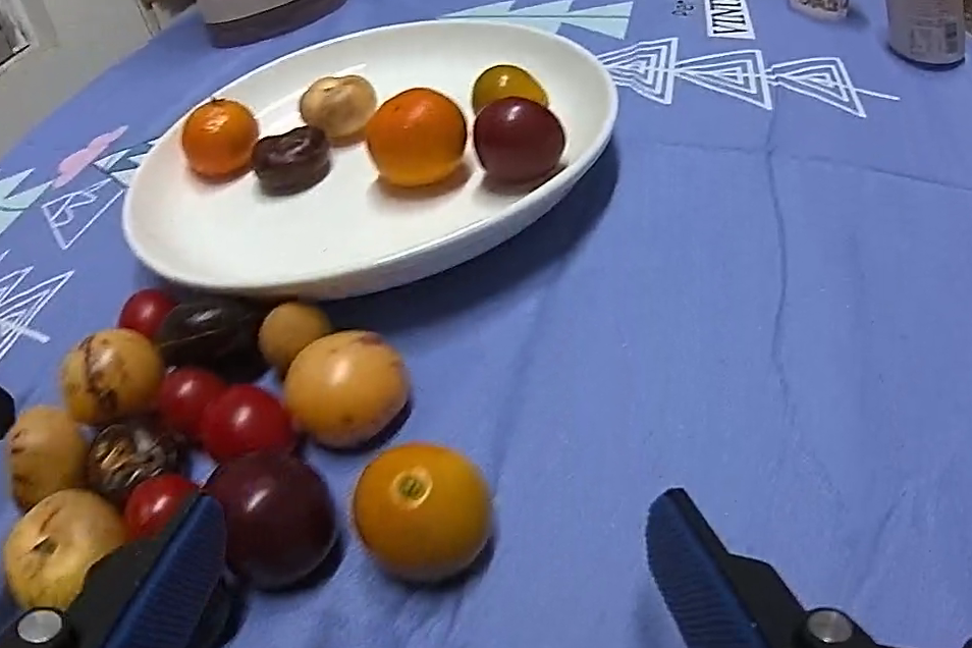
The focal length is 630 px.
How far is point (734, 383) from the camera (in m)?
0.19
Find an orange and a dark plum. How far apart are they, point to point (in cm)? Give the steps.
Orange: at (424, 510), depth: about 14.8 cm
Dark plum: at (274, 516), depth: about 15.9 cm
Gap in the image plane: about 4.1 cm
Depth gap = 15.9 - 14.8 = 1.1 cm
Total distance = sqrt(gap in the image plane^2 + depth gap^2) = sqrt(4.1^2 + 1.1^2) = 4.2 cm
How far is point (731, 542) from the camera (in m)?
0.15
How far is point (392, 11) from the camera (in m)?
0.53
